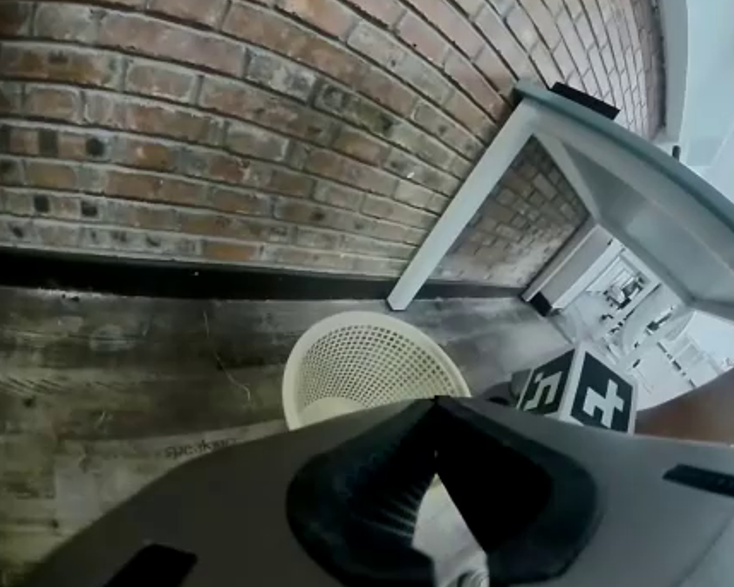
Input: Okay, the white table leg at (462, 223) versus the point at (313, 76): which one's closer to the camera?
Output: the point at (313, 76)
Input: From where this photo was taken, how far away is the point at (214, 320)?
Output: approximately 0.570 metres
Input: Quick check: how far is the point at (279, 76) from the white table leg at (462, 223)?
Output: approximately 0.544 metres
